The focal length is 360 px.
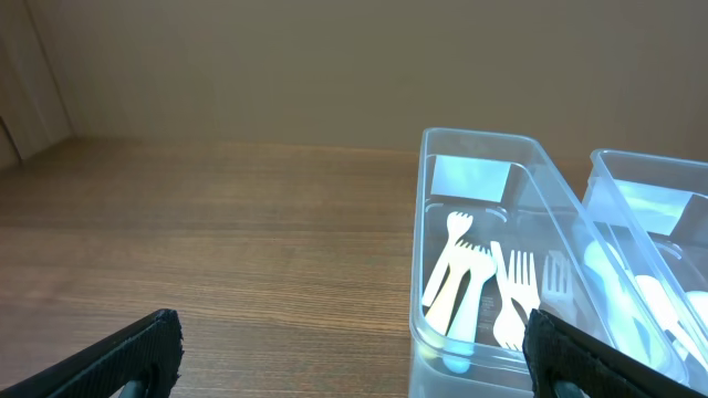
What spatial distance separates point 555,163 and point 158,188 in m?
0.615

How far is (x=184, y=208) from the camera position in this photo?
449 mm

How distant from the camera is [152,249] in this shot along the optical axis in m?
0.380

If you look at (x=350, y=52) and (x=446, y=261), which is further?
(x=350, y=52)

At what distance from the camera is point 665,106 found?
0.556 metres

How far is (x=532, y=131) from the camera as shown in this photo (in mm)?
590

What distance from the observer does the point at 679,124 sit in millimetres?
569

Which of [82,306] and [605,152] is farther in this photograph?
[605,152]

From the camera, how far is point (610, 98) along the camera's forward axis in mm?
555

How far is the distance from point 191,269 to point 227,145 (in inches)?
12.41

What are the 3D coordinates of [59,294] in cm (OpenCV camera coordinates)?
(-26.9, 8.6, 32.2)

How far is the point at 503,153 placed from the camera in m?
0.429

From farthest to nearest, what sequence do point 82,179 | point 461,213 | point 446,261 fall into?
point 82,179 > point 461,213 > point 446,261

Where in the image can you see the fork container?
[426, 275]

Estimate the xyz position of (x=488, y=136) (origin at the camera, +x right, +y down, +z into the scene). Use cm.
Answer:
(15.8, -7.5, 42.5)

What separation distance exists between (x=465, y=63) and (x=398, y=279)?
0.365 meters

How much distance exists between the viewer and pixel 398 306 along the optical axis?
0.321 meters

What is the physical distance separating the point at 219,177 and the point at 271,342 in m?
0.305
